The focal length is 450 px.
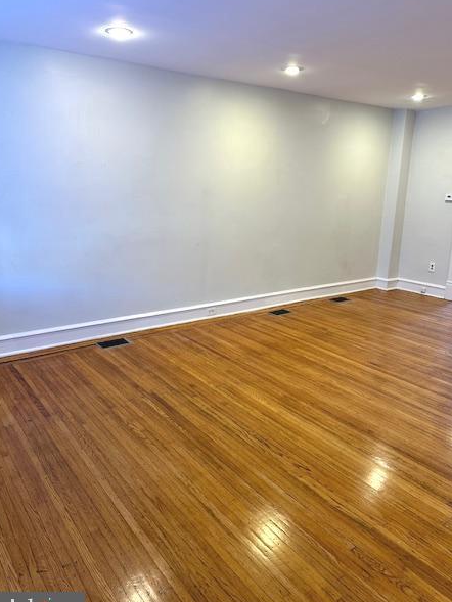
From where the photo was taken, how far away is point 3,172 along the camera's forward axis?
338 centimetres

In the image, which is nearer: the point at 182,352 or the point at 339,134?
the point at 182,352

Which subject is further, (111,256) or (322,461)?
(111,256)

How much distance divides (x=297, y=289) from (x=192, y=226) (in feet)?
5.62

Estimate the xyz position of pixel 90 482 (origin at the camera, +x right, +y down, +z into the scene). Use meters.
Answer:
(-0.65, 0.88, 2.17)

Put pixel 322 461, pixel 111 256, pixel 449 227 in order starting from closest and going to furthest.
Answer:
pixel 322 461 < pixel 111 256 < pixel 449 227

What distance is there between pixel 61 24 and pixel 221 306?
2894 millimetres

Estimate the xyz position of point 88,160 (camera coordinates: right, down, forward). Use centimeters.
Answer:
(-114, -116, 374)

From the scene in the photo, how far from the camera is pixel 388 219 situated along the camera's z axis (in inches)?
243

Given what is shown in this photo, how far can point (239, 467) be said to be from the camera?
7.64ft

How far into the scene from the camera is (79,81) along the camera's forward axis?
3573 millimetres

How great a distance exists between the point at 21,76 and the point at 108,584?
3.36 meters

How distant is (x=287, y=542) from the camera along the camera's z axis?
6.04 ft

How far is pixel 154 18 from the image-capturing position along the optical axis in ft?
8.74

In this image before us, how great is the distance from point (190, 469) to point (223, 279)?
275cm

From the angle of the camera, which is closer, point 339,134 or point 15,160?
point 15,160

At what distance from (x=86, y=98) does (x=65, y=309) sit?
1742 mm

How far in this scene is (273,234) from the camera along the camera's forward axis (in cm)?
513

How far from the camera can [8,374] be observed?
3.33m

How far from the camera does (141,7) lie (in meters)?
2.49

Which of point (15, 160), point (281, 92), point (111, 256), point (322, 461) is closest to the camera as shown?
point (322, 461)

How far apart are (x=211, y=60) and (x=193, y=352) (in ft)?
7.83

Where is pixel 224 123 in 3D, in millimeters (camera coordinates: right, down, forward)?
(-15, -1756, 4443)
